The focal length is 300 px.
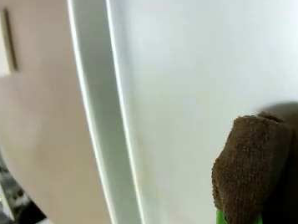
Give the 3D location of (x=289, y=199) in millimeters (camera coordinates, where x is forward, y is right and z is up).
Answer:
(119, 61, -37)

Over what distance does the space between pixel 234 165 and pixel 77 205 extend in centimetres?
35.6

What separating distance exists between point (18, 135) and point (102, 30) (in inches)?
18.08

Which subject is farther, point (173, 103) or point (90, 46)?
point (90, 46)

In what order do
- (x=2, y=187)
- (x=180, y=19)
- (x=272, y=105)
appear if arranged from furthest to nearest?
(x=2, y=187), (x=180, y=19), (x=272, y=105)

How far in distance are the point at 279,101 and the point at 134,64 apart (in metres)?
0.113

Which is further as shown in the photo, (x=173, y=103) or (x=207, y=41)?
(x=173, y=103)

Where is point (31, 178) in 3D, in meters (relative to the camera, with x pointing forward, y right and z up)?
(0.622, -0.257, -0.139)

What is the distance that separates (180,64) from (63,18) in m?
0.162

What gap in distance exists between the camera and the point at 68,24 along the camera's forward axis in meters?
0.281

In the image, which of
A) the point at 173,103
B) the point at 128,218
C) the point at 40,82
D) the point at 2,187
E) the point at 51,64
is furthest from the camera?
the point at 2,187

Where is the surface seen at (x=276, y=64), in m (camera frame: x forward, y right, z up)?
(0.134, 0.060, 0.024)

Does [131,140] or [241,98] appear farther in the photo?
[131,140]

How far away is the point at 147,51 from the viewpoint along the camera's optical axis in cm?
20.4

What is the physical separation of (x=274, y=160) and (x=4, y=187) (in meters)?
2.415

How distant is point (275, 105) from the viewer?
0.465 feet

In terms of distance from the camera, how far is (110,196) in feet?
0.881

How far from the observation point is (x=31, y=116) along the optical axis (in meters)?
0.470

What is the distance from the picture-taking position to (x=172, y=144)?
0.700 ft

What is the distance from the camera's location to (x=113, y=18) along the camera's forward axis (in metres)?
0.224

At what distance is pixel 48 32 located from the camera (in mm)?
326

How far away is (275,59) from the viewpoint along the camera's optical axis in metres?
0.134

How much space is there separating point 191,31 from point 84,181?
0.869ft
